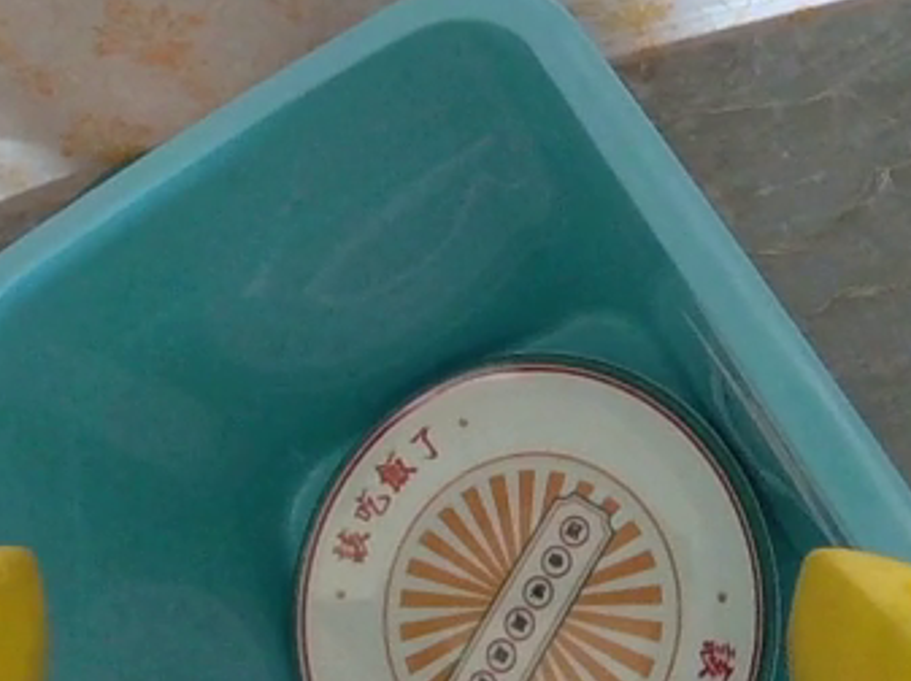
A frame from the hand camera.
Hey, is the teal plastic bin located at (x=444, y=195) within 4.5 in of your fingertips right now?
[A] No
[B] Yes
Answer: A
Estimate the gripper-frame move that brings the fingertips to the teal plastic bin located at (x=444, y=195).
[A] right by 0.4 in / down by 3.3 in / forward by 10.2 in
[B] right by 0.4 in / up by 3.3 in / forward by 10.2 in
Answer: A
